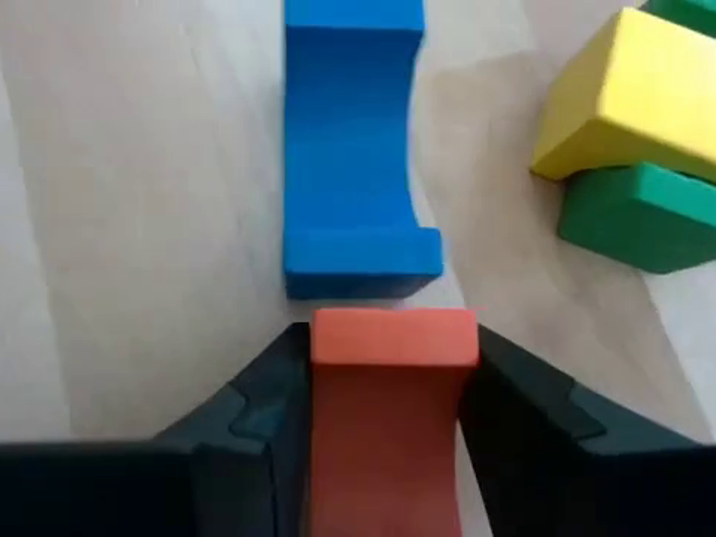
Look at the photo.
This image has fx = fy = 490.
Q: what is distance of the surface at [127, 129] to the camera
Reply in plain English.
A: Approximately 11.5 cm.
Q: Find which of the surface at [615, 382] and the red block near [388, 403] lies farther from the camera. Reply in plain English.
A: The surface at [615, 382] is the more distant one.
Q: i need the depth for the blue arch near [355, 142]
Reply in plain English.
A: Roughly 10.9 cm.
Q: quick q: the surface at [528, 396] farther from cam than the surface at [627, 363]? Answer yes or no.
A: No
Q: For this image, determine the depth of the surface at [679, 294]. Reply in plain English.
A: Somewhere near 12.9 cm.
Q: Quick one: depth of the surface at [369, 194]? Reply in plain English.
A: 10.7 cm from the camera.
